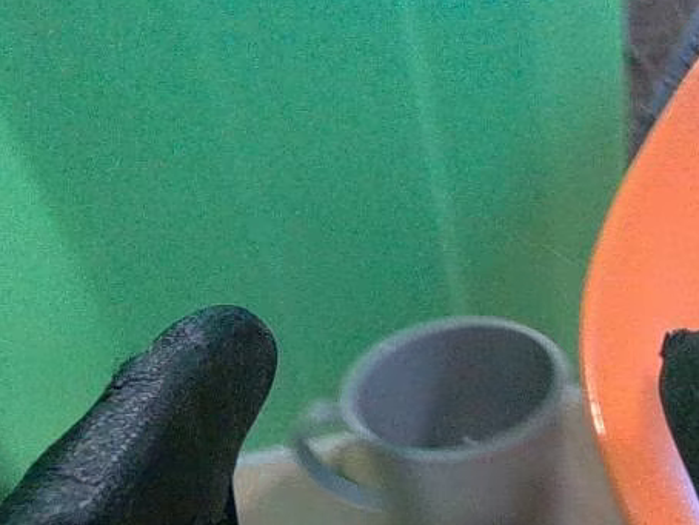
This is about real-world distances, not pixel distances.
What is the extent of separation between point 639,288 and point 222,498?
0.104m

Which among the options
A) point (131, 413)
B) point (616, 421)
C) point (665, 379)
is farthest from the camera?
point (616, 421)

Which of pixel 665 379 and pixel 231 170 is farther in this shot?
pixel 231 170

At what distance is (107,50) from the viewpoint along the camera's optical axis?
27.1 centimetres

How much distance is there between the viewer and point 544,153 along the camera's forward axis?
284 millimetres

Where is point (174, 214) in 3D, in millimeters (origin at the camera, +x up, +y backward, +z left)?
(22, -299, 80)

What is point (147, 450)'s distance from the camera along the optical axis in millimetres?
66

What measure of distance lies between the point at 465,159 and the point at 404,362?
0.097 m

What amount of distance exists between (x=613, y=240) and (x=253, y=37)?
0.185m

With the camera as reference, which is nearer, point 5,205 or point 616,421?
point 616,421

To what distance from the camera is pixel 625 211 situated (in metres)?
0.140

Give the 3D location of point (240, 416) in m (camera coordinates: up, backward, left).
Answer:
(-0.022, -0.088, 0.015)

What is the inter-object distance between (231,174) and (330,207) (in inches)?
1.83

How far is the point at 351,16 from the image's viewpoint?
263 millimetres

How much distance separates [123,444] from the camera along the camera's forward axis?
0.215 feet

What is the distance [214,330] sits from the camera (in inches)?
3.39

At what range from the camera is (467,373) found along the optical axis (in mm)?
279

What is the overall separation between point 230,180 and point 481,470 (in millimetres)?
168

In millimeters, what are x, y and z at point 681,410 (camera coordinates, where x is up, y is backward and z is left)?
(-23, -90, -51)

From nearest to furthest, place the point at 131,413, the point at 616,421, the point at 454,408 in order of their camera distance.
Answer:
the point at 131,413 → the point at 616,421 → the point at 454,408

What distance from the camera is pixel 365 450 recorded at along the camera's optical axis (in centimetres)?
24.0

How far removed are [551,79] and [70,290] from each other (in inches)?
9.74
